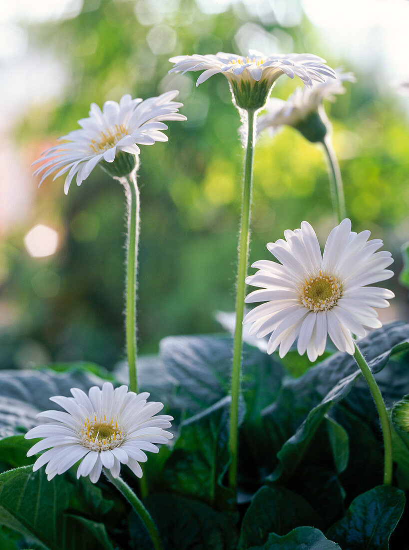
nearer the camera, the flower stem base at (381, 414) or the large green leaf at (322, 395): the flower stem base
the long green stem at (239, 297) size along longest axis: 21 centimetres
the yellow flower center at (100, 433) depth estimate: 39 centimetres
breadth of the yellow flower center at (100, 433): 2 centimetres
